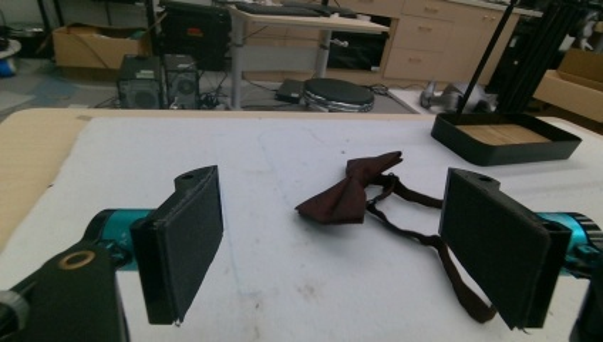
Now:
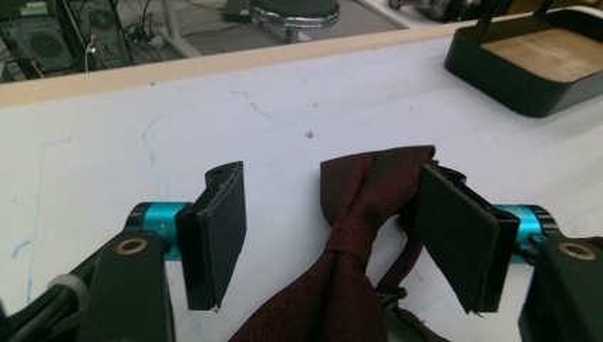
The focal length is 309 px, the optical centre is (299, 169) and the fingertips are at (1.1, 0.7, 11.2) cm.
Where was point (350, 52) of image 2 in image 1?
[372, 120]
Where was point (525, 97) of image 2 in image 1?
[472, 153]
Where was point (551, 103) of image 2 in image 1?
[487, 157]
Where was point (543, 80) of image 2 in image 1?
[482, 144]
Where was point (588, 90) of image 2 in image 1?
[511, 153]
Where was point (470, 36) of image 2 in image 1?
[449, 119]
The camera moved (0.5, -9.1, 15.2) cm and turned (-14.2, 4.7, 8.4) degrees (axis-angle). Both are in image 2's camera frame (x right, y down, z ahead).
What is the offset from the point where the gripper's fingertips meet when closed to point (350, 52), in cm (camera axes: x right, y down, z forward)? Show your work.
In image 1: (372, 120)
Lens distortion: small
With the camera's turn undone = (372, 120) rotated by (14.2, -4.7, -8.4) degrees = (336, 29)
Disparity in y = 29 − 52 = -23 px
Pixels from centre = 29 − 169 = -140 px
Depth = (focal length × move down − pixels from centre × move ahead) / disparity = (309 × (-9.1) − (-140) × 15.2) / (-23) = (-2811.9 − (-2128)) / (-23) = -683.9 / (-23) = 29.7 cm
Right of the camera = (x − centre x) × depth / focal length = (350 − 299) × 29.7 / 309 = 4.9 cm
Down from the camera = (y − centre y) × depth / focal length = (52 − 169) × 29.7 / 309 = -11.2 cm
From the fingertips = (right, down, depth) − fingertips = (4.9, -11.2, 29.7) − (1.1, 0.7, 11.2) = (3.8, -11.9, 18.5) cm
Is that point where the fingertips would close? no
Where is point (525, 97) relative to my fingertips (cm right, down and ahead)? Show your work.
In image 1: (472, 153)
Lens distortion: small
With the camera's turn undone = (472, 153) rotated by (14.2, -4.7, -8.4) degrees = (439, 52)
Disparity in x = 439 − 525 = -86 px
Pixels from centre = 439 − 299 = 140 px
Depth = (focal length × move right − pixels from centre × move ahead) / disparity = (309 × 0.5 − 140 × 15.2) / (-86) = (154.5 − 2128) / (-86) = -1973.5 / (-86) = 22.9 cm
Right of the camera ≈ 16.9 cm
Down from the camera ≈ -5.4 cm
From the fingertips = (right, down, depth) − fingertips = (16.9, -5.4, 22.9) − (1.1, 0.7, 11.2) = (15.8, -6.1, 11.7) cm
Is that point where the fingertips would close? no
